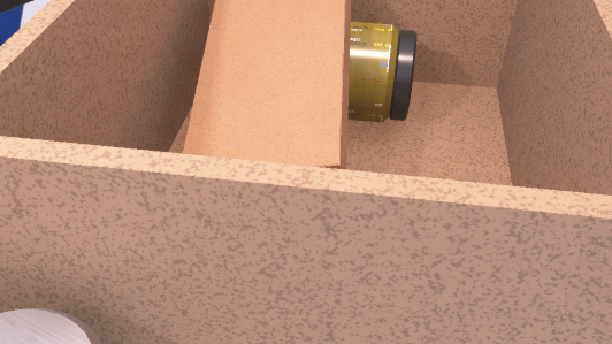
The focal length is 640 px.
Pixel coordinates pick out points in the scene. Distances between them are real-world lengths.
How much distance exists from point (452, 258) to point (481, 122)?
358 millimetres

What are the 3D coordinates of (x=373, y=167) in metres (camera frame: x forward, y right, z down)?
(0.513, 0.054, -0.003)

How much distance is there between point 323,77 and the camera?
447mm

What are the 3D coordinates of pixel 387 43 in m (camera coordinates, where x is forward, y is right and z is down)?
(0.515, 0.064, -0.101)

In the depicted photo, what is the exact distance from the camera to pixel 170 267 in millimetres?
257

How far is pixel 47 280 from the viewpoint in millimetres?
274

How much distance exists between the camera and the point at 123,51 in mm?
418

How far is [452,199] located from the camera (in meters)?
0.22

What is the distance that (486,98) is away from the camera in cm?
60.1

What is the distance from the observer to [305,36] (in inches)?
18.86

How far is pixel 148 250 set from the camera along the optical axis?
0.830 feet

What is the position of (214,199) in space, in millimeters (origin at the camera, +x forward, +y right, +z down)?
(232, -33, 10)

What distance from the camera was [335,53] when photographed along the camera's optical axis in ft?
1.51
